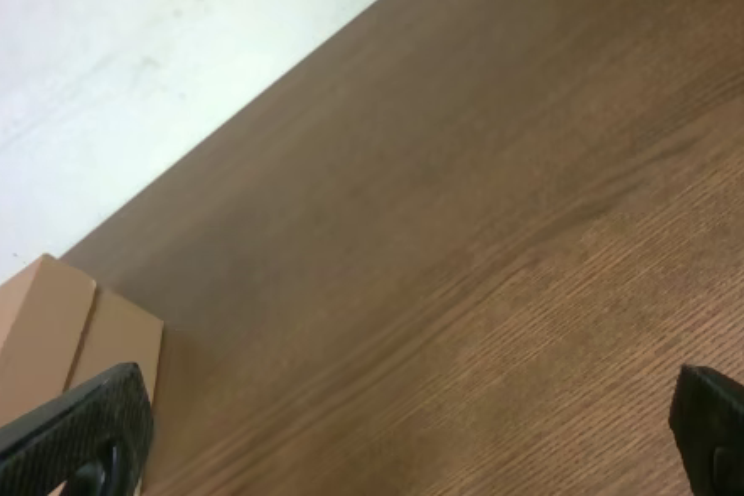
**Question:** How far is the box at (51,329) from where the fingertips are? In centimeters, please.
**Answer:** 32.3

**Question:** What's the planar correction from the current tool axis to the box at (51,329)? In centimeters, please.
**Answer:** 22.1 left, 14.1 down

